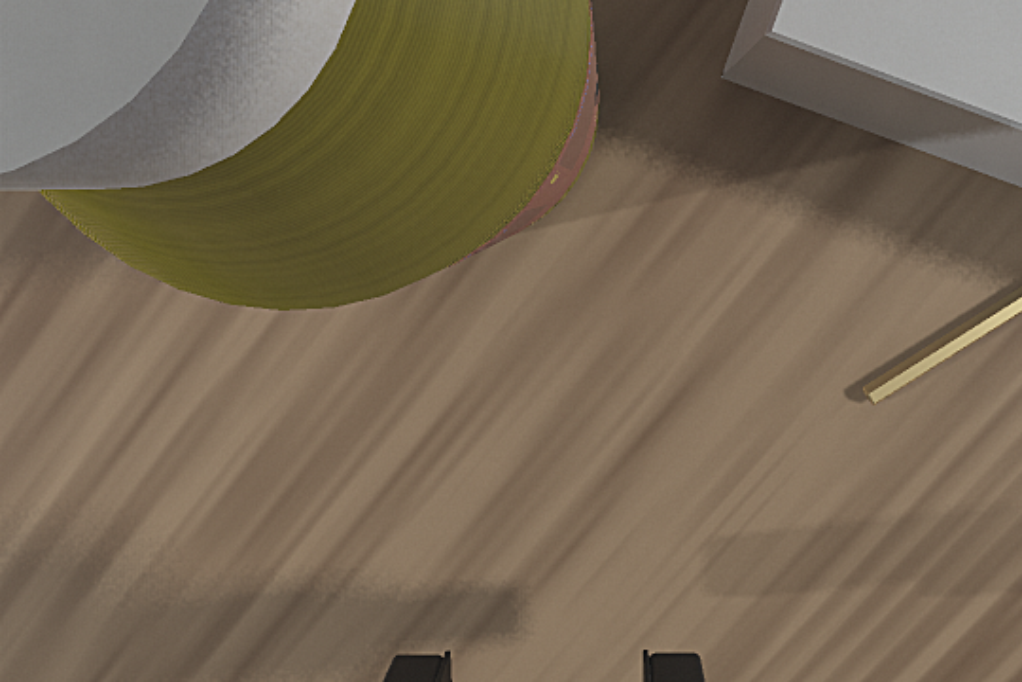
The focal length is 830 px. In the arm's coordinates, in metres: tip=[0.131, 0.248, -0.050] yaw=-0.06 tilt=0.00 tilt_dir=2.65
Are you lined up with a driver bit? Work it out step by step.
Driver bit: at (966, 334)
Going straight down, the gripper lands at: (558, 595)
Offset right in the picture ≈ 0.076 m
Offset up in the picture ≈ 0.054 m
Picture right, in the arm's axes = (cos(yaw), sin(yaw)) = (cos(-0.06), sin(-0.06)) = (0.998, -0.060)
Picture up, in the arm's axes = (-sin(yaw), cos(yaw)) = (0.060, 0.998)
Move = offset right * picture right + offset up * picture up = 0.076 * (0.998, -0.060) + 0.054 * (0.060, 0.998) = (0.079, 0.049) m
Target = tip + move = (0.131, 0.248) + (0.079, 0.049) = (0.210, 0.297) m
Length of the move = sqrt(0.079^2 + 0.049^2) = 0.093 m
Lined up (within 0.02 m)? 0.093 >= 0.02, so no
